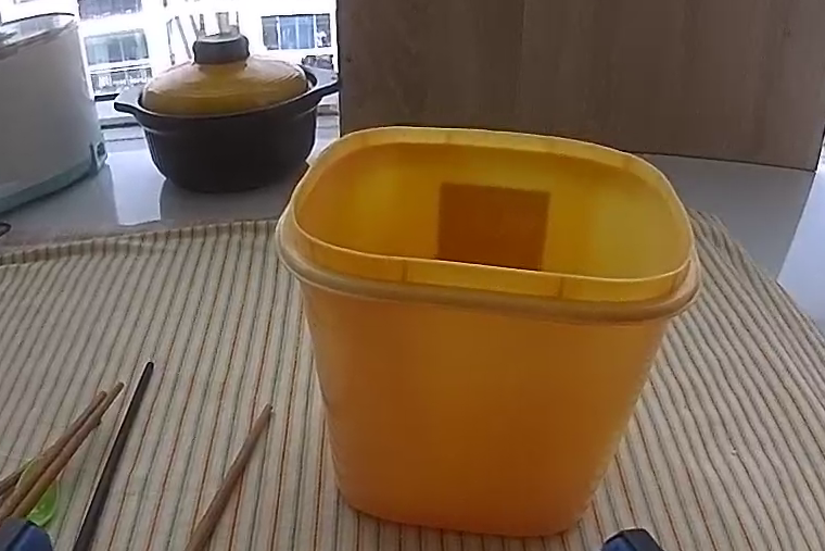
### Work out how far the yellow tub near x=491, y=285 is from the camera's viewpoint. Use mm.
186 mm

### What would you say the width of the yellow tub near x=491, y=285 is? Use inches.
4.6 in

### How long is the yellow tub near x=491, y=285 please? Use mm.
171 mm

